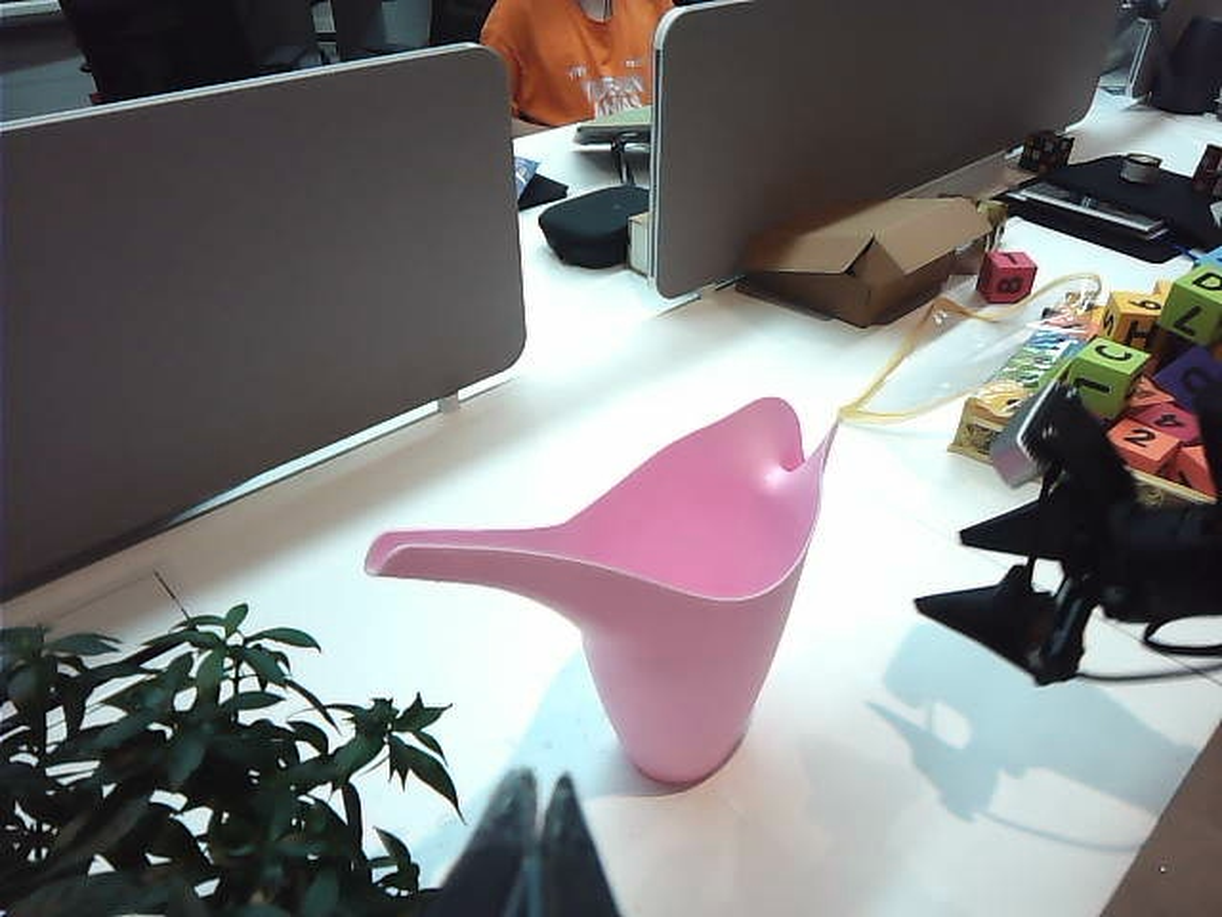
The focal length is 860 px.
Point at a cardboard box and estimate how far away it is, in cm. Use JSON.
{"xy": [867, 266], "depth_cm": 102.5}
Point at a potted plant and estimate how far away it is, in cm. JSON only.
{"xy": [163, 788], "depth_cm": 24.8}
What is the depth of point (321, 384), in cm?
79.6
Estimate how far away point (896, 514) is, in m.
0.787
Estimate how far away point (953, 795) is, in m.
0.561
